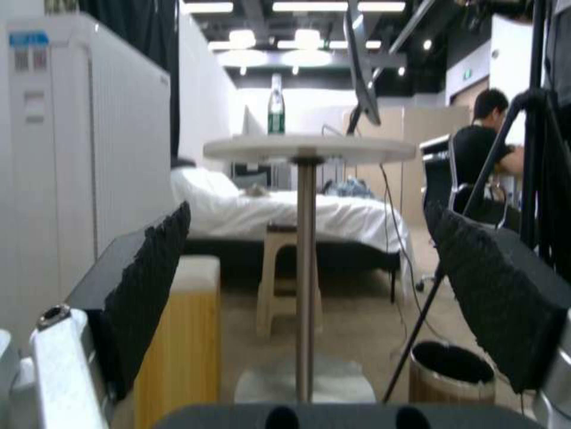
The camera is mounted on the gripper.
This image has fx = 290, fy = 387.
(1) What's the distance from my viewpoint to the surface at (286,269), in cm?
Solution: 194.5
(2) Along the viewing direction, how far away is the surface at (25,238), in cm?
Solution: 98.3
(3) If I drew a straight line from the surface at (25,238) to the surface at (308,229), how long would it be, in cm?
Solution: 98.3
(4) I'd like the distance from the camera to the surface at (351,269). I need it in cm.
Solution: 234.2
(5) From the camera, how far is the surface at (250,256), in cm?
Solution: 232.2
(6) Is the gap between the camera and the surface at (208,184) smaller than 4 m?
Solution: yes
